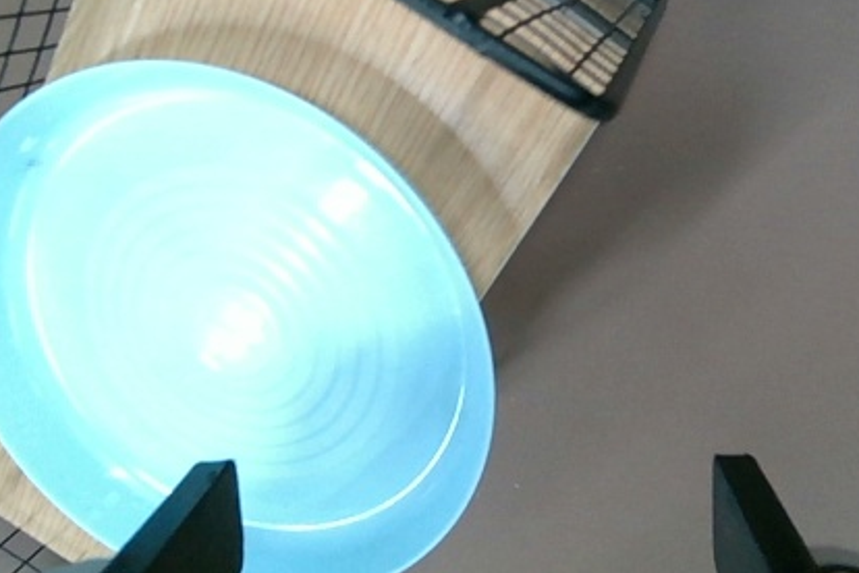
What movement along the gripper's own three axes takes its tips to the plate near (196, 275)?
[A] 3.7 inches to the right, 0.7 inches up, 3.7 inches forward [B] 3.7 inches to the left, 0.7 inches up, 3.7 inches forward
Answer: [B] 3.7 inches to the left, 0.7 inches up, 3.7 inches forward
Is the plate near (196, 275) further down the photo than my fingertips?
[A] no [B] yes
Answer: [A] no
